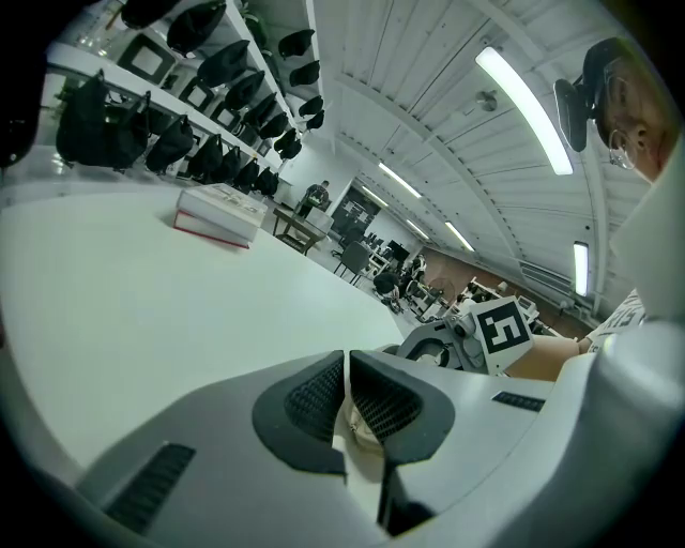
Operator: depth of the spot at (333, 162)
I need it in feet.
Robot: 13.8 ft
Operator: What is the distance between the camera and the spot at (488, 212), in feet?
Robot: 7.1 ft
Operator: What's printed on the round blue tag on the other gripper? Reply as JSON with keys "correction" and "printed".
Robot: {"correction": "the tag is square and black and white, not round and blue", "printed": "a blocky fiducial marker pattern"}
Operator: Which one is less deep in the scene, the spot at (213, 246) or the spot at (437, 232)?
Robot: the spot at (213, 246)
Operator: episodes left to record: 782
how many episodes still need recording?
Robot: 782 episodes
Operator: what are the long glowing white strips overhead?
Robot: They're ceiling light fixtures.
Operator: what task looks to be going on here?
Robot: Tabletop manipulation with hand-held grippers
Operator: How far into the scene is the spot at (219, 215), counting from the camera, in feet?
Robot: 0.9 ft
